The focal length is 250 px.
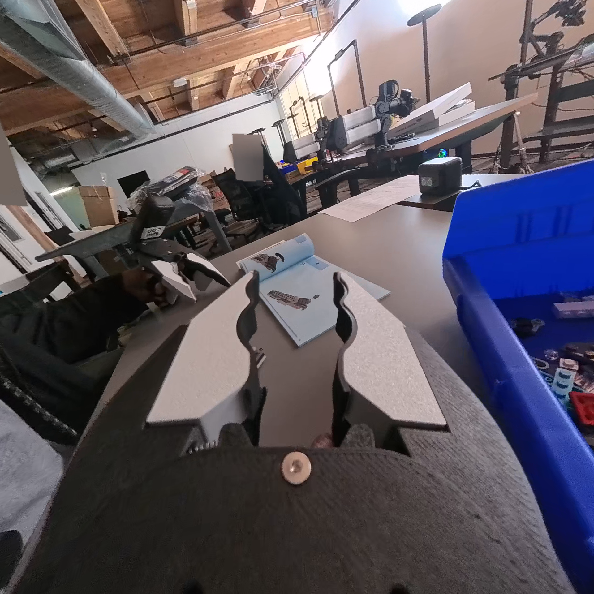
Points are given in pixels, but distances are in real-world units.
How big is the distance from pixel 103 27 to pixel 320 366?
17.504ft

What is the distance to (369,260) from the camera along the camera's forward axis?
37.1cm

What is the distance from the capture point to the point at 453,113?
1.333 m

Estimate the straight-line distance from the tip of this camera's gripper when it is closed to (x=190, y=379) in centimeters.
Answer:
9.4

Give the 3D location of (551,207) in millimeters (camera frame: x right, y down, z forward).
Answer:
(192, -68, 188)

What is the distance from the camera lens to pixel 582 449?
90 millimetres

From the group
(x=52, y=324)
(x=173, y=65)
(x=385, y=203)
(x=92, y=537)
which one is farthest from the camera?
(x=173, y=65)

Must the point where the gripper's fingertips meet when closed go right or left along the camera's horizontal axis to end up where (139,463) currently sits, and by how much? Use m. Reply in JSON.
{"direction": "left", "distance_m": 0.032}

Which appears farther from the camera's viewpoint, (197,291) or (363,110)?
(363,110)

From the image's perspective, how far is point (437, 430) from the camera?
0.203ft

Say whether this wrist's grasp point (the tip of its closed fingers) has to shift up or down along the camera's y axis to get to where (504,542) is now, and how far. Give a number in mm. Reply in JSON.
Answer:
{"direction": "down", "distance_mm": 57}

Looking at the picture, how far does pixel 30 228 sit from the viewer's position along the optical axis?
4.697 meters

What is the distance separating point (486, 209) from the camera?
20.1cm

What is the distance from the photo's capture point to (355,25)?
4.304 meters

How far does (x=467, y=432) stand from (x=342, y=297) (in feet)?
0.227

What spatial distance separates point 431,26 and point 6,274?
23.077 feet

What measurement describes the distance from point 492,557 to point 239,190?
12.732ft

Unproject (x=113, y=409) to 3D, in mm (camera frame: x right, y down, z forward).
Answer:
(-47, 29, 64)

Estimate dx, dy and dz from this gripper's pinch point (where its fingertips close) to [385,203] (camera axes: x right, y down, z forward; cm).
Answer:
(20.4, -20.0, 42.0)

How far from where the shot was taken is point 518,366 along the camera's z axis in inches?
4.81

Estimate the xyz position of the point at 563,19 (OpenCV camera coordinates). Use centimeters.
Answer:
(234.5, -244.3, 219.5)

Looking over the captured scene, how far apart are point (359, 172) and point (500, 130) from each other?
3601mm

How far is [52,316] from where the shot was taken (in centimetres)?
39.7

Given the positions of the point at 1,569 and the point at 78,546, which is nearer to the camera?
the point at 78,546

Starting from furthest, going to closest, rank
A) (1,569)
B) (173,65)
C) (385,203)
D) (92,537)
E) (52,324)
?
1. (173,65)
2. (385,203)
3. (52,324)
4. (1,569)
5. (92,537)

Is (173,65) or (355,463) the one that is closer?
(355,463)

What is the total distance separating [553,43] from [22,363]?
3.783 metres
